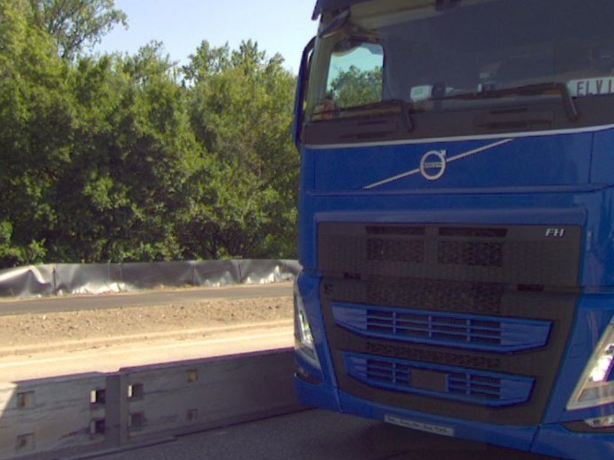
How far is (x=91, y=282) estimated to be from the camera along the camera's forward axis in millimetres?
17504

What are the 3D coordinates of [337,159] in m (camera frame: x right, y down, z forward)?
(0.19, -0.47, 6.18)

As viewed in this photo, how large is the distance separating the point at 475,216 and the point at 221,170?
17688 mm

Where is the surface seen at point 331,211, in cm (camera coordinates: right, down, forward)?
(15, -13, 621)

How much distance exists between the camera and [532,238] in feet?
17.4

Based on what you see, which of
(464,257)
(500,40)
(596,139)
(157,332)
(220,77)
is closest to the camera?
(596,139)

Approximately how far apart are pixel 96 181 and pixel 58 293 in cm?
274

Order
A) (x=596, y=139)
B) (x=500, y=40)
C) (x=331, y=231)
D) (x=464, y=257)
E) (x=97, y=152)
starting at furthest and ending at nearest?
1. (x=97, y=152)
2. (x=500, y=40)
3. (x=331, y=231)
4. (x=464, y=257)
5. (x=596, y=139)

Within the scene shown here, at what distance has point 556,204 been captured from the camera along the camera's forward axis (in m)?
5.19

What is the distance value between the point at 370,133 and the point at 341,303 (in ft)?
3.69

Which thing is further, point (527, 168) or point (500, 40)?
point (500, 40)

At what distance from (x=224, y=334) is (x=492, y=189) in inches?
292

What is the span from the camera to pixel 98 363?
369 inches

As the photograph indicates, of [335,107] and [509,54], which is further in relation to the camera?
[509,54]

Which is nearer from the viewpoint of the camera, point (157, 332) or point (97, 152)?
point (157, 332)

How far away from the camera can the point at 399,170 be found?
5854 millimetres

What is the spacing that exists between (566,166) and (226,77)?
24.8m

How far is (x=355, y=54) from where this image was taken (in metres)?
6.29

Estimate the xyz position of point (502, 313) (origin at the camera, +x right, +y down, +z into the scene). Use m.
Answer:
(1.11, 0.47, 5.38)

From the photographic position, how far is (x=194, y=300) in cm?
1442

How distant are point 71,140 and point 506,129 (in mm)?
13583

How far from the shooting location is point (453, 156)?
221 inches

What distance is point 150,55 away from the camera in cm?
7743
